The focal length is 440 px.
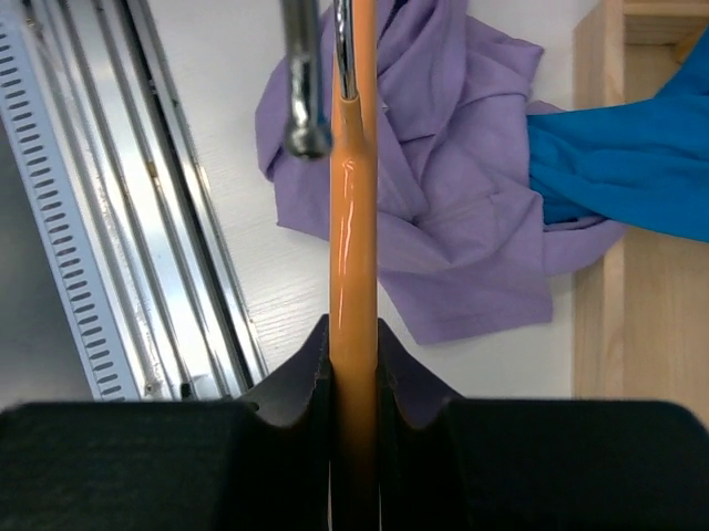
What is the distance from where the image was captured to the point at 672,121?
29.8 centimetres

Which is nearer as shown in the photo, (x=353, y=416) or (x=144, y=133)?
(x=353, y=416)

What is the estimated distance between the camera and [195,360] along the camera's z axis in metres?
0.395

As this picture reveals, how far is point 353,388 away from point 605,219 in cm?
31.1

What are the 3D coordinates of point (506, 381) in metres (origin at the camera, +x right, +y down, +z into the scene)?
(0.138, 0.103, 0.403)

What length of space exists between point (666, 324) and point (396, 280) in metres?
0.260

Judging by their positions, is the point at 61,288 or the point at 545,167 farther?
the point at 61,288

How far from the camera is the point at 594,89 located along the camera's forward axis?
375mm

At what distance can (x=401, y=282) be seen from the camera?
1.273 feet

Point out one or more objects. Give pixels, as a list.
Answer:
- metal hook (299, 87)
- orange hanger (352, 220)

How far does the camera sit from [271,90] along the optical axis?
1.138 ft

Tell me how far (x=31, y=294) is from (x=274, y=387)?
41.6 centimetres

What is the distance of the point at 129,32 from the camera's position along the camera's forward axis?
401 millimetres

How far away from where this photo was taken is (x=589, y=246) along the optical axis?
0.332m

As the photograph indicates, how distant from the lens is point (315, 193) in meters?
0.354

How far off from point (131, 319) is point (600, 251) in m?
0.408

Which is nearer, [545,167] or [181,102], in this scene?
[545,167]

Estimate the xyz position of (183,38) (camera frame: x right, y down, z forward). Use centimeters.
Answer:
(-16.4, -21.7, 40.0)
